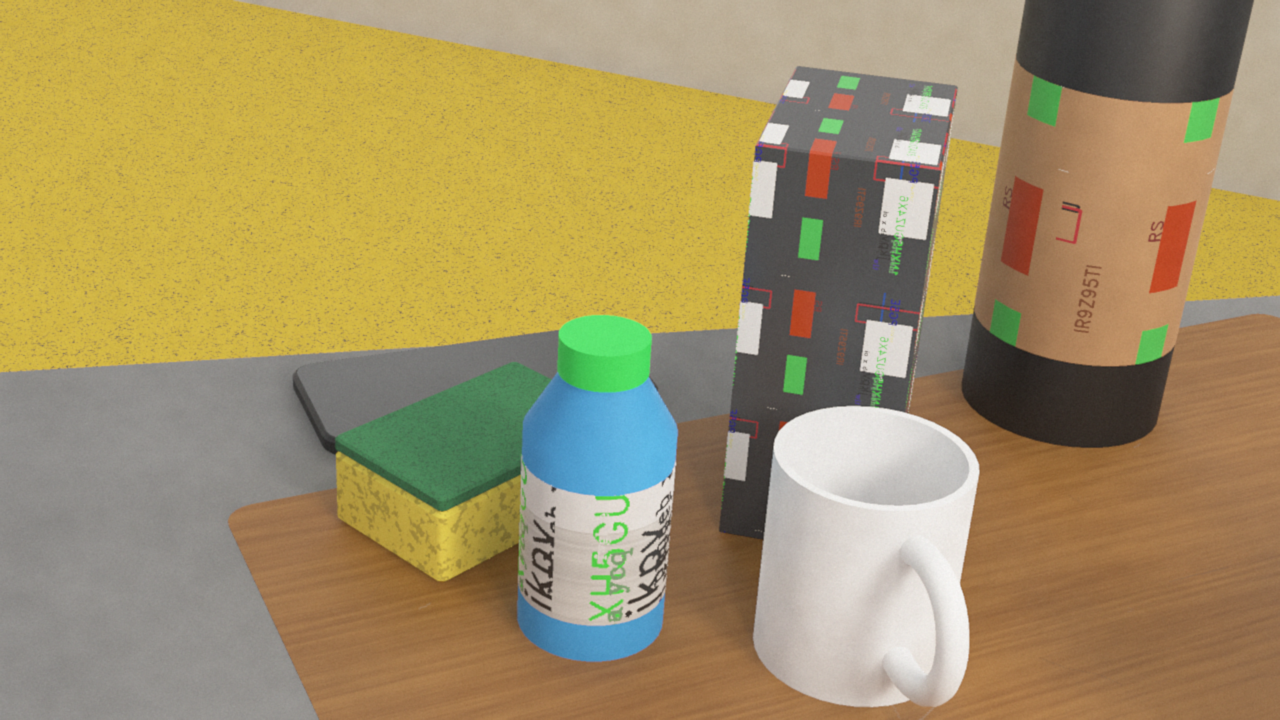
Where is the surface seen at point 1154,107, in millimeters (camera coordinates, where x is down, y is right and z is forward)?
(-98, 200, 643)

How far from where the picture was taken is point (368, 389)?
70.6 centimetres

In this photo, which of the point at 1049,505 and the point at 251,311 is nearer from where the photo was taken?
the point at 1049,505

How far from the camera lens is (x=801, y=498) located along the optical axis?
20.70 inches

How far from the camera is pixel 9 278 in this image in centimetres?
297.7

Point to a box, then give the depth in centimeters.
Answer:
(832, 262), 57.7 centimeters

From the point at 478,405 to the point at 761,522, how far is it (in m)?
0.118

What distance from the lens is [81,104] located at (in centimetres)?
382.0

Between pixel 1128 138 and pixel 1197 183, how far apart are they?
41mm

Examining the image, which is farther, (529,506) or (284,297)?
(284,297)

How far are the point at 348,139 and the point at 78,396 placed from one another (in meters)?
3.084

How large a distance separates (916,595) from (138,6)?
173.56 inches

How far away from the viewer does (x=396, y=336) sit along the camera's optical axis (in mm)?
2861

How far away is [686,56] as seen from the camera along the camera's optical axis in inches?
163.94

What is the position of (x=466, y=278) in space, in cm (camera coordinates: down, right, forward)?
(-15.2, -32.4, 309.1)

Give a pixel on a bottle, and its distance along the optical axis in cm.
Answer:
(596,497), 53.1 cm

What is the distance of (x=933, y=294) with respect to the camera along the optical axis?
123.97 inches

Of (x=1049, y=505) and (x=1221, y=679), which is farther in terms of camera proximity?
(x=1049, y=505)

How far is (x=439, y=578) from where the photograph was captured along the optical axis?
594mm
